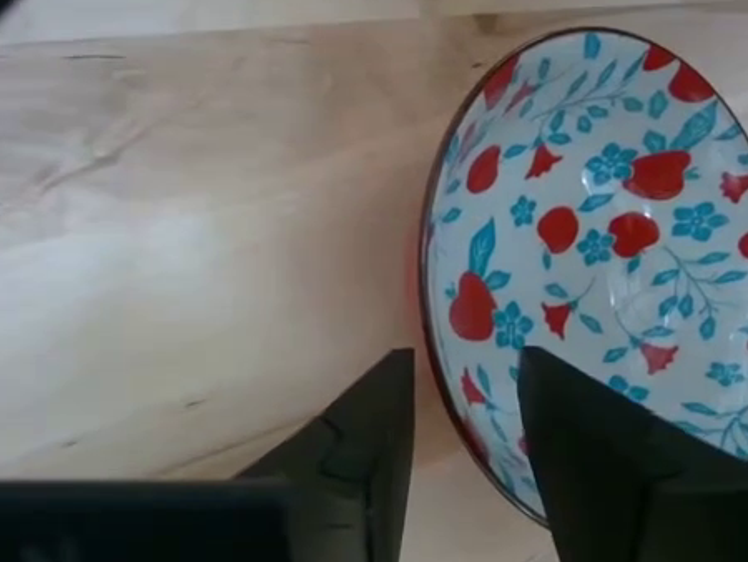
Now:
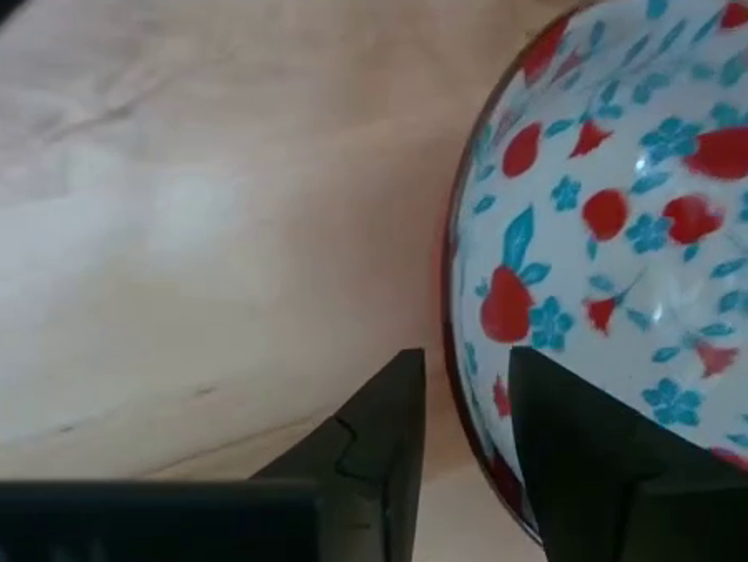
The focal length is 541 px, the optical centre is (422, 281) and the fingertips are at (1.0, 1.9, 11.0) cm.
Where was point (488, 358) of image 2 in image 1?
[460, 354]
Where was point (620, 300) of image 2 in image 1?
[574, 305]
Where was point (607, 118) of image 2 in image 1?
[556, 144]
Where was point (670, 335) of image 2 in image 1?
[619, 336]
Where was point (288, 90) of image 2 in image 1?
[258, 130]
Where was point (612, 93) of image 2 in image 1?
[559, 122]
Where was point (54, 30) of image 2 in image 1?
[43, 91]
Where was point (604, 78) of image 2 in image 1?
[551, 109]
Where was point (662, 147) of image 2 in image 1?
[604, 170]
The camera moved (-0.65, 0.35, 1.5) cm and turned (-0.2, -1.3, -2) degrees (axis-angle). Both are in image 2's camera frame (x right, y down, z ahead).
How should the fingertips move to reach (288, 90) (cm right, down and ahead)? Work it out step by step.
In image 1: (258, 130)
Lens distortion: small
Corrected for the turn = (258, 130) rotated by (0.2, 1.3, 2) degrees = (277, 124)
Disparity in y = 124 − 90 = 34 px
Pixels from centre = 124 − 281 = -157 px
Depth = (focal length × move down − pixels from centre × move ahead) / disparity = (541 × 0.35 − (-157) × 1.5) / 34 = (189.35 − (-235.5)) / 34 = 424.85 / 34 = 12.5 cm
Right of the camera = (x − centre x) × depth / focal length = (288 − 422) × 12.5 / 541 = -3.1 cm
Down from the camera = (y − centre y) × depth / focal length = (90 − 281) × 12.5 / 541 = -4.4 cm
Offset = (right, down, depth) − fingertips = (-3.1, -4.4, 12.5) − (1.0, 1.9, 11.0) = (-4.1, -6.3, 1.5) cm
Would closing now pinch that exact spot? no
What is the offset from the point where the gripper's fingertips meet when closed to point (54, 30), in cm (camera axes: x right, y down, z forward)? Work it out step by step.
In image 1: (43, 91)
Lens distortion: small
Corrected for the turn = (43, 91) rotated by (0.2, 1.3, 2) degrees = (67, 79)
Disparity in y = 79 − 30 = 49 px
Pixels from centre = 79 − 281 = -202 px
Depth = (focal length × move down − pixels from centre × move ahead) / disparity = (541 × 0.35 − (-202) × 1.5) / 49 = (189.35 − (-303)) / 49 = 492.35 / 49 = 10.0 cm
Right of the camera = (x − centre x) × depth / focal length = (54 − 422) × 10.0 / 541 = -6.8 cm
Down from the camera = (y − centre y) × depth / focal length = (30 − 281) × 10.0 / 541 = -4.6 cm
Offset = (right, down, depth) − fingertips = (-6.8, -4.6, 10.0) − (1.0, 1.9, 11.0) = (-7.8, -6.5, -1.0) cm
Would closing now pinch that exact spot? no
